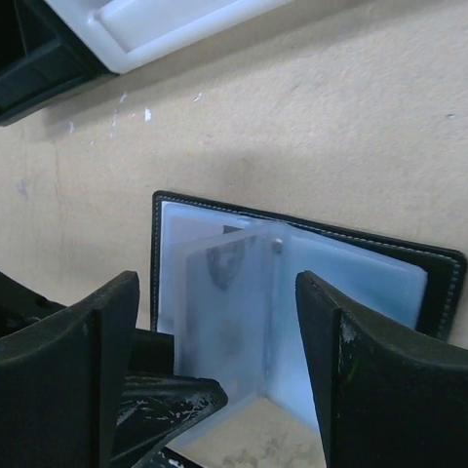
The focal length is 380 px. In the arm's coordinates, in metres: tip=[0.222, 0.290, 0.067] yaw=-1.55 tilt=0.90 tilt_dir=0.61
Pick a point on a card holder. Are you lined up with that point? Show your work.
Card holder: pixel (227, 262)
Spot straight below the gripper: (267, 258)
Gap right in the image ≈ -0.009 m
Gap up in the image ≈ 0.001 m
Image right, in the arm's axes = (cos(yaw), sin(yaw)) = (cos(-1.55), sin(-1.55)) = (0.021, -1.000)
Image up, in the arm's axes = (-sin(yaw), cos(yaw)) = (1.000, 0.021)
Move = gap right * image right + gap up * image up = -0.009 * (0.021, -1.000) + 0.001 * (1.000, 0.021) = (0.001, 0.009) m
Target = tip + move = (0.222, 0.290) + (0.001, 0.009) = (0.223, 0.299) m
Length of the move = sqrt(0.001^2 + 0.009^2) = 0.009 m
Lined up (within 0.02 m)? 0.009 < 0.02, so yes
